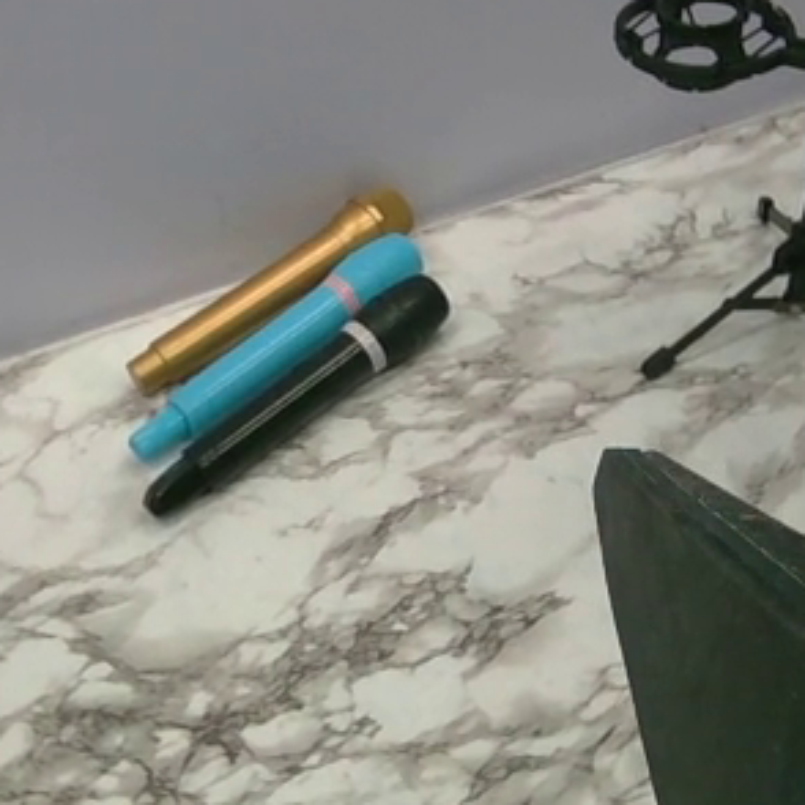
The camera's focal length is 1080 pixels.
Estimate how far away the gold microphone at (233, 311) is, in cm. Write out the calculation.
Actual size ≈ 23.2 cm
Edges: (133, 379), (404, 198)
Apparent size = √((404 − 133)² + (379 − 198)²) = 326 px
Distance = focal length × actual size ÷ apparent size = 1080 × 23.2 ÷ 326 = 76.9 cm
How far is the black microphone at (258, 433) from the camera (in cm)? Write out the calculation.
Actual size ≈ 22.9 cm
Edges: (158, 513), (438, 290)
Apparent size = √((438 − 158)² + (513 − 290)²) = 358 px
Distance = focal length × actual size ÷ apparent size = 1080 × 22.9 ÷ 358 = 69.1 cm
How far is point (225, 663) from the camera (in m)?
0.569
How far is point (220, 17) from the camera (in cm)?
66.1
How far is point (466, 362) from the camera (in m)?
0.708
